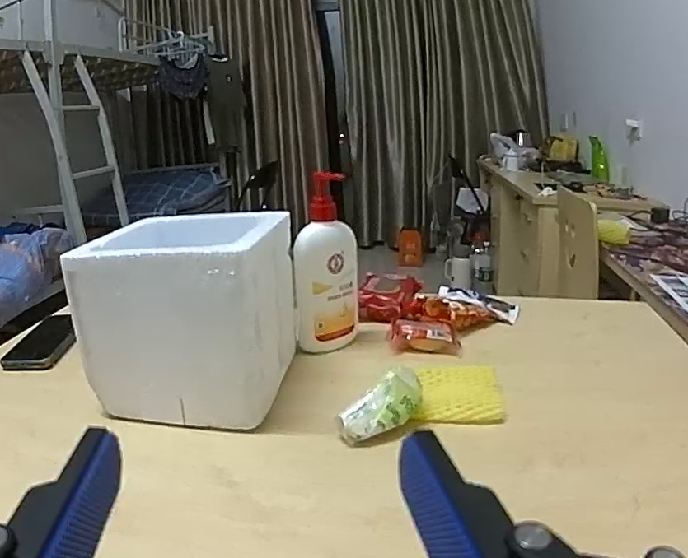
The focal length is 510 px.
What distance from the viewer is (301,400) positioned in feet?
1.54

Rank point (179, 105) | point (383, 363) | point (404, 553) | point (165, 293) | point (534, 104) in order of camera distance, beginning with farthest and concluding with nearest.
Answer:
point (179, 105)
point (534, 104)
point (383, 363)
point (165, 293)
point (404, 553)

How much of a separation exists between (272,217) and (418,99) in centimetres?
343.9

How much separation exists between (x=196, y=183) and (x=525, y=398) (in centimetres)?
344.5

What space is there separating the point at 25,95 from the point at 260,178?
1.72 m

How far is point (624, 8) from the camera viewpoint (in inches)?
69.70

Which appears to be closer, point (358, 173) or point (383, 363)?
point (383, 363)

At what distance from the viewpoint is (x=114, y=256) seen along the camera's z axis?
380 mm

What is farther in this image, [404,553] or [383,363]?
[383,363]

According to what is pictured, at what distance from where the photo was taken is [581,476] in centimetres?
34.4

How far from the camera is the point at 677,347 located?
21.37 inches

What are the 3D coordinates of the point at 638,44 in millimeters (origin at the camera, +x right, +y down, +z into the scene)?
(1297, -991, 1723)

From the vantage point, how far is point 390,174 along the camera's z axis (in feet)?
12.41

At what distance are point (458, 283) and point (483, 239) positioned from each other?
38.9 centimetres

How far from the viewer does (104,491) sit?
0.09 metres

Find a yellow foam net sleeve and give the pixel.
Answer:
(461, 395)

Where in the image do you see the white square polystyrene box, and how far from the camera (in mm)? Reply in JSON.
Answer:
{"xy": [189, 321], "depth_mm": 389}

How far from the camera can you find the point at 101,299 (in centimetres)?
39.2

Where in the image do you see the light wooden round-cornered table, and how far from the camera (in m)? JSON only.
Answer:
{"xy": [341, 535], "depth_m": 0.303}

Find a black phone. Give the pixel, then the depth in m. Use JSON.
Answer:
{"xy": [40, 344], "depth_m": 0.568}

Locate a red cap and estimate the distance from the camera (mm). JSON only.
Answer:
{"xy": [323, 209], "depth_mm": 538}

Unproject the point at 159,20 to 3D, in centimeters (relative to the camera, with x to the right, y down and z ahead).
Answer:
(-147.8, -223.7, 370.1)

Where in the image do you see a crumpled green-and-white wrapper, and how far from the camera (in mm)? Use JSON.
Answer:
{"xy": [382, 403], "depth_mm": 401}
